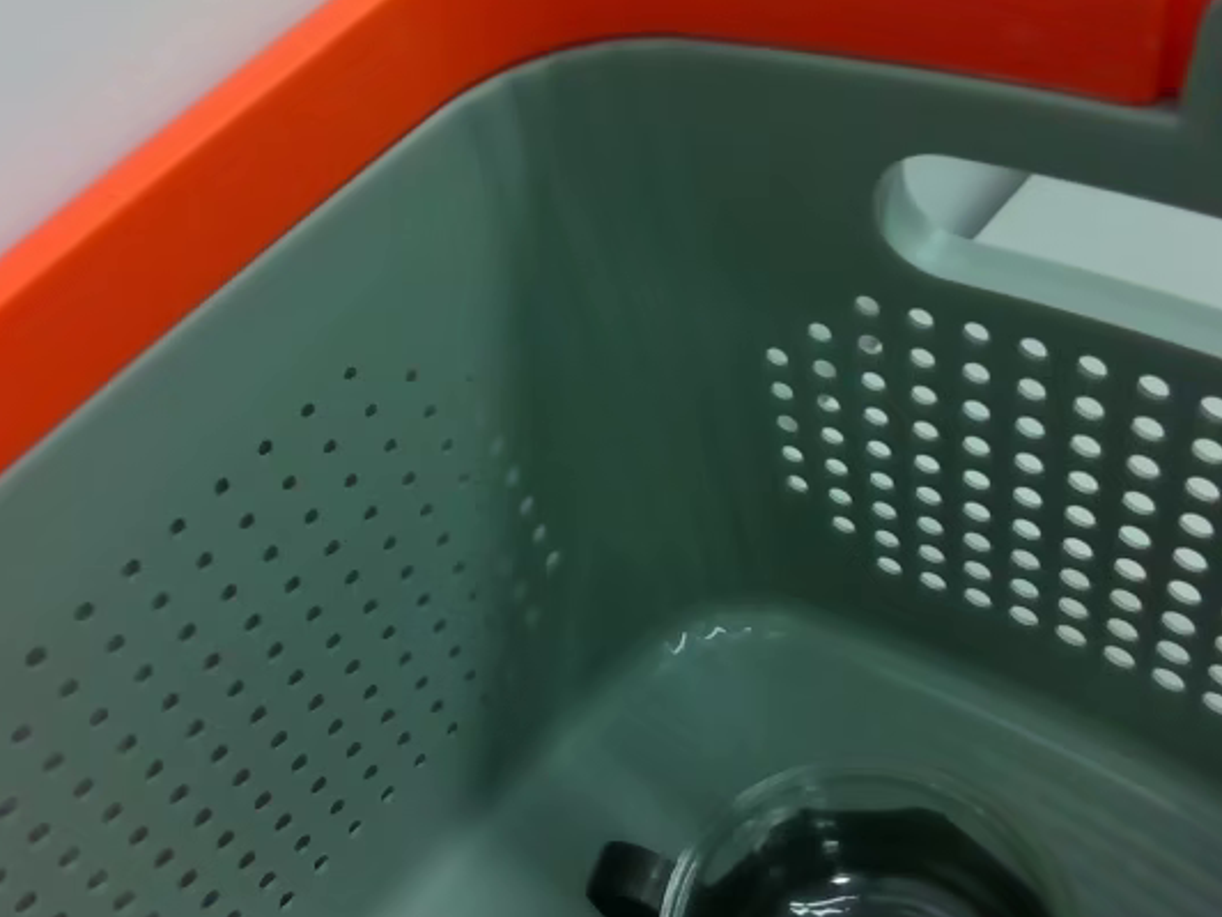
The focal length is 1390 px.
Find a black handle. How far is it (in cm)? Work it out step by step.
Pixel: (628, 881)
Opposite edges: (590, 884), (663, 902)
Apparent span = √((663 - 590)² + (902 - 884)²) = 75 px
Physical span ≈ 1.7 cm
Distance from the camera = focal length × physical span / apparent span = 1390 × 1.7 / 75 = 31.5 cm
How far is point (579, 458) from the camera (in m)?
0.300
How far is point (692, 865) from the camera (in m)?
0.289
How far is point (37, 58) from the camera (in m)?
0.196
